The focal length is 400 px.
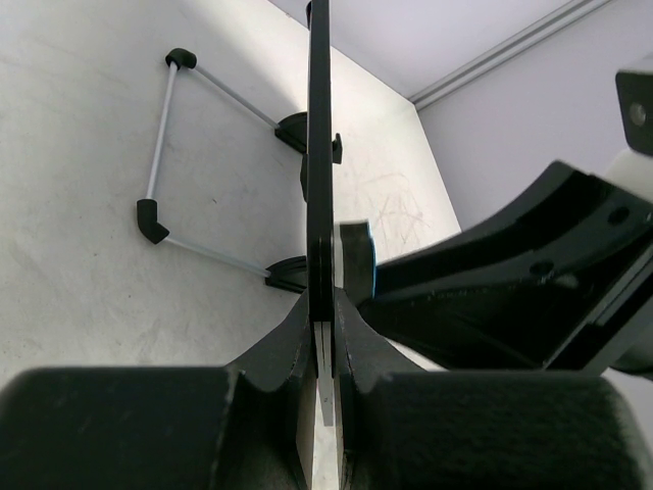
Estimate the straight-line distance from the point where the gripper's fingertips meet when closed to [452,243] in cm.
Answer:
8.0

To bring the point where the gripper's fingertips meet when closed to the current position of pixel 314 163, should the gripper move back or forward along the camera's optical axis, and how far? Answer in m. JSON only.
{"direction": "back", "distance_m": 0.052}

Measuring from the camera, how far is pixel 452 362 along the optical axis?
0.591 ft

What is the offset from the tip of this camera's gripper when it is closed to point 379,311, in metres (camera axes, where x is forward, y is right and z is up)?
(0.024, 0.023, -0.009)

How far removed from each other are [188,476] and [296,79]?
1.512ft

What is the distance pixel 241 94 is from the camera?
342 mm

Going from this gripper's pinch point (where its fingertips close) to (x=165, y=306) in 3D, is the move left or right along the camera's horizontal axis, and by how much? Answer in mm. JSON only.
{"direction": "left", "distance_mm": 87}

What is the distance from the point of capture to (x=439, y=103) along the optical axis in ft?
2.78

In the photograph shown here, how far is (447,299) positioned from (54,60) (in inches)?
9.32

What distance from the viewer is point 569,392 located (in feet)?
0.11

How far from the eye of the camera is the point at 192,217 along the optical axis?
0.820 ft

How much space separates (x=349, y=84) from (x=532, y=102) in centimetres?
39.7

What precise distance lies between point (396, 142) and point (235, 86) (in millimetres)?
362

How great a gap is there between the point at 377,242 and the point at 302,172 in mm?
131

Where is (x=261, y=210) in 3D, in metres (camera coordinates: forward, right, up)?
(0.308, -0.053, 0.031)

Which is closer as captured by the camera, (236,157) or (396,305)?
(396,305)

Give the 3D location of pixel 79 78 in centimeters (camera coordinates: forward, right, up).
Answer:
(22.1, -14.0, 9.7)

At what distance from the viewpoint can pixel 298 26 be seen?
0.50 m

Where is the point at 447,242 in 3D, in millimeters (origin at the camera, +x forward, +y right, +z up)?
(199, 58, 4)

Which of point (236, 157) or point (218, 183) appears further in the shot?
point (236, 157)

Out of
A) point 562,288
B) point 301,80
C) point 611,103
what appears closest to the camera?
point 562,288

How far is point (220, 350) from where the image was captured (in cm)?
23.2

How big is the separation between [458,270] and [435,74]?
0.72 metres

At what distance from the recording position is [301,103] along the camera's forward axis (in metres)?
0.43

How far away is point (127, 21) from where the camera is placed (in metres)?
0.27

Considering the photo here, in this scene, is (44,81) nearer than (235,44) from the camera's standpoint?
Yes

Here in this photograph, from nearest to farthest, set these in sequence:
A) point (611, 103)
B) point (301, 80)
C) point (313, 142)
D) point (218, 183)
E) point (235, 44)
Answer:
point (313, 142), point (218, 183), point (235, 44), point (301, 80), point (611, 103)
